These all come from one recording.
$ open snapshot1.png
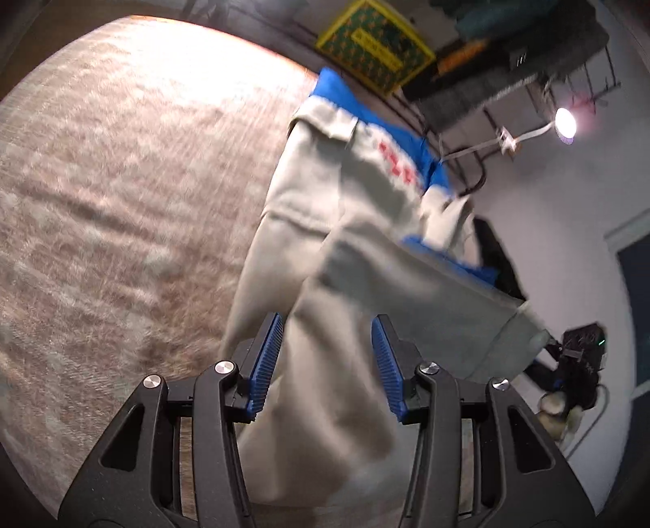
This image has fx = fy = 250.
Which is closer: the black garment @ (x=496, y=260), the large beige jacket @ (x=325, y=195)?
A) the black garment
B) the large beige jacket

B) the large beige jacket

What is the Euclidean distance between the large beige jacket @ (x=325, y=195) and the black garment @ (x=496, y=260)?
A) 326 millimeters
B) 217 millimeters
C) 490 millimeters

C) 490 millimeters

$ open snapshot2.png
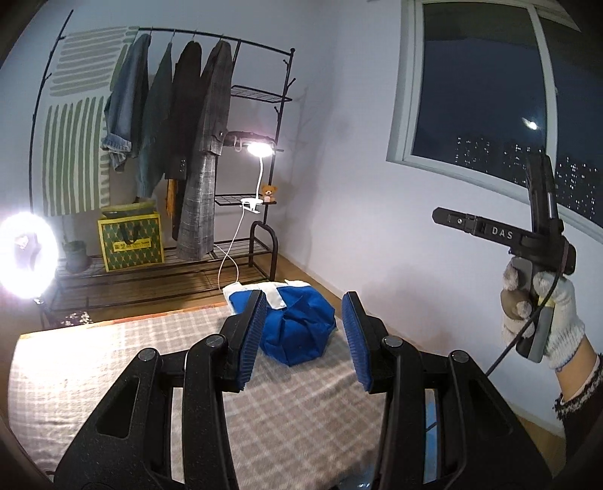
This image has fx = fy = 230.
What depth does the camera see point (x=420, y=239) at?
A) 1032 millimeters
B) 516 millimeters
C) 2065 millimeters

A) 1032 millimeters

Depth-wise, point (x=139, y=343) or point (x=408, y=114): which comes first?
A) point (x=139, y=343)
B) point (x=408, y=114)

A) point (x=139, y=343)

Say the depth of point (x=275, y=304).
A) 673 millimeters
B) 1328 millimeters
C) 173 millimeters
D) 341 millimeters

A) 673 millimeters

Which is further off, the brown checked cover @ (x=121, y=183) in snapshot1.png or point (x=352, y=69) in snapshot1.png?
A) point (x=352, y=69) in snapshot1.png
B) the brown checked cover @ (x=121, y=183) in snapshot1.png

A) point (x=352, y=69) in snapshot1.png

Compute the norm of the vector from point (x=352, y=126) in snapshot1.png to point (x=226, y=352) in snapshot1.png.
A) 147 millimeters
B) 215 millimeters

B) 215 millimeters

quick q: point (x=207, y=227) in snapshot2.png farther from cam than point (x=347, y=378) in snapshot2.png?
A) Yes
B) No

A) Yes

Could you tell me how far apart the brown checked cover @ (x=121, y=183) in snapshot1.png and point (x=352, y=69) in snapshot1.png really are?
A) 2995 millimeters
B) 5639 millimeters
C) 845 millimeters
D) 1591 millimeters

C) 845 millimeters

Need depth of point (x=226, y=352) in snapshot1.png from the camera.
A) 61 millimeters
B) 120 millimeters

B) 120 millimeters

